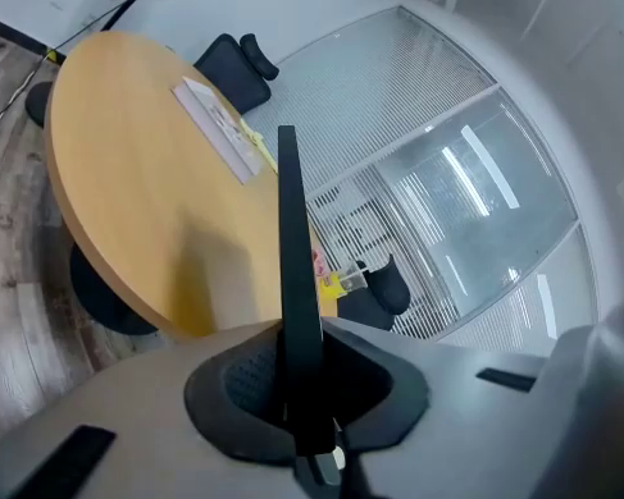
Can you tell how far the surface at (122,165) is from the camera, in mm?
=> 131 mm
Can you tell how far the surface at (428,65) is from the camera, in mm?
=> 866 mm
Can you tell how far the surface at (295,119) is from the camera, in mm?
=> 1080 mm
